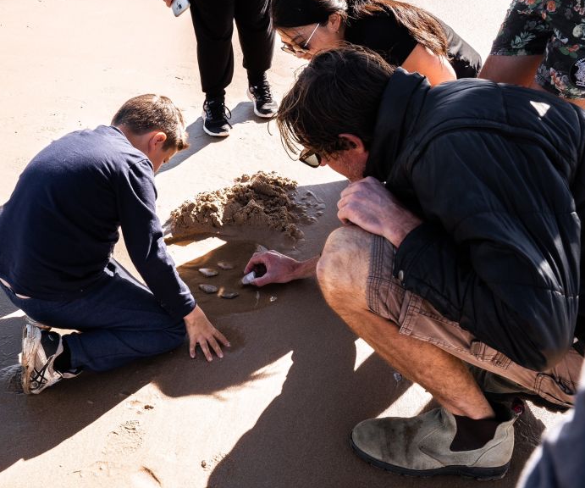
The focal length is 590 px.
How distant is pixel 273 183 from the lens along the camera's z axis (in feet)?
10.3

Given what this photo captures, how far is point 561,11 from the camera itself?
90.2 inches

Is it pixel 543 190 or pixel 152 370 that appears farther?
pixel 152 370

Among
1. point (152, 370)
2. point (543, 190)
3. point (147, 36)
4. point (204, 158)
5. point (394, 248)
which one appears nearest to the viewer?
point (543, 190)

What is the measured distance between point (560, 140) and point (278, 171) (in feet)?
6.54

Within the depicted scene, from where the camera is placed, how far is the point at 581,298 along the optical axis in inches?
63.6

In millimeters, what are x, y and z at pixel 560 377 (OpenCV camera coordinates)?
(756, 377, 1668)

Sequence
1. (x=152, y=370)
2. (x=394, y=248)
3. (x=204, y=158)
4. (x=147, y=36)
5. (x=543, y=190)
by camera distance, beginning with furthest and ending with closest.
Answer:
(x=147, y=36) > (x=204, y=158) > (x=152, y=370) > (x=394, y=248) > (x=543, y=190)

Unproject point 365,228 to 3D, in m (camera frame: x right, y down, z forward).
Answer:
(0.22, -0.05, 1.76)

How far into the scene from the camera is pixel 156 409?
2.00 metres

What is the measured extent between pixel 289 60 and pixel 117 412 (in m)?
3.45

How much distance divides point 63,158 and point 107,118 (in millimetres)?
1864

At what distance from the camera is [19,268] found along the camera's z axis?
80.4 inches

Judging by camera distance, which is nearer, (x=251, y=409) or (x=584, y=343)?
(x=584, y=343)

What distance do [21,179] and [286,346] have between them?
44.3 inches

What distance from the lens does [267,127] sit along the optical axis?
12.5 feet

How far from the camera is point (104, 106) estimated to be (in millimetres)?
3931

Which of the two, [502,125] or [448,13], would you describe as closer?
[502,125]

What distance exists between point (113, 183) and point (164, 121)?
0.44 meters

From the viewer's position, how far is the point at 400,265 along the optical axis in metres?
1.63

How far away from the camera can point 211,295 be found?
2.54 metres

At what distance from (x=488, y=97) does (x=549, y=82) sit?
95cm

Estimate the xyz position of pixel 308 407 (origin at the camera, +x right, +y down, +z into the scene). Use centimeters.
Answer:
(5, 56, 202)
